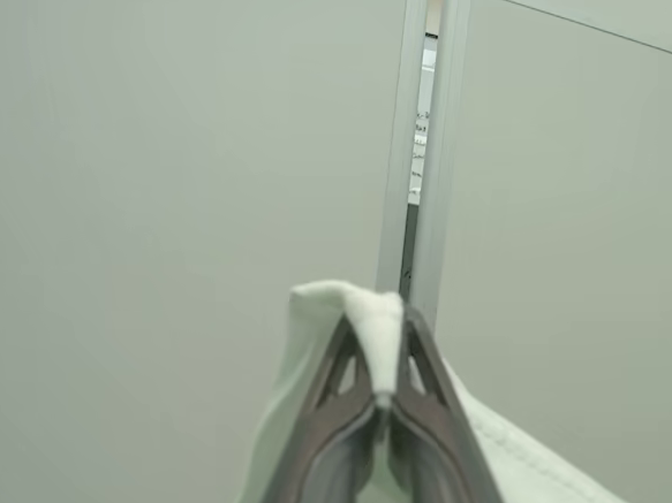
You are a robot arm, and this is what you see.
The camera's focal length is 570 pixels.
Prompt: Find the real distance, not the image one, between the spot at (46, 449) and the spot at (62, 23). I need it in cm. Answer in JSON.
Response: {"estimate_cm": 46.6}

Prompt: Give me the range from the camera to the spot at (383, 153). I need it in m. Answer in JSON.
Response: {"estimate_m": 0.717}

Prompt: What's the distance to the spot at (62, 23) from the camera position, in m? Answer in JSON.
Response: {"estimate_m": 0.643}

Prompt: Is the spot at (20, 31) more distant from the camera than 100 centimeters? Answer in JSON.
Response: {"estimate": false}

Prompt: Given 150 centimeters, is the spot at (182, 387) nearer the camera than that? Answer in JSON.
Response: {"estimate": true}

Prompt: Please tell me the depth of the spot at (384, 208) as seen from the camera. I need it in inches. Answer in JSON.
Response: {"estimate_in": 28.0}

